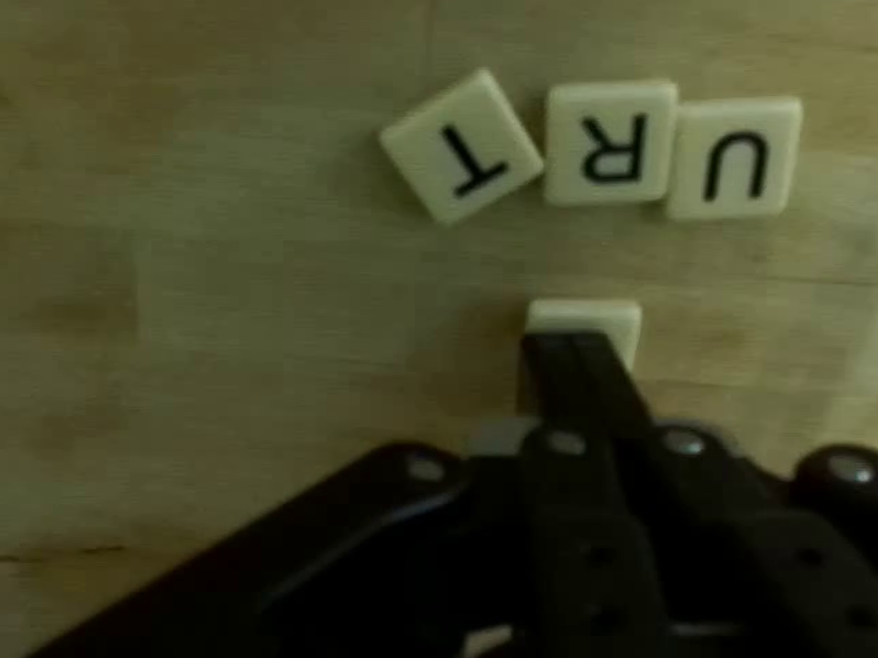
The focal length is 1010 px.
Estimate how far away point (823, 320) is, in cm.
17.3
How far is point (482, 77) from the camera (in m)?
0.145
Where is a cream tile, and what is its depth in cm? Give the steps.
Pixel: (599, 313)
Endpoints: (527, 316), (641, 339)
Apparent size = √((641 - 527)² + (339 - 316)²) = 116 px
True size ≈ 2.1 cm
Distance = focal length · true size / apparent size = 1010 · 2.1 / 116 = 18.3 cm
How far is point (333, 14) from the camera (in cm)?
14.2
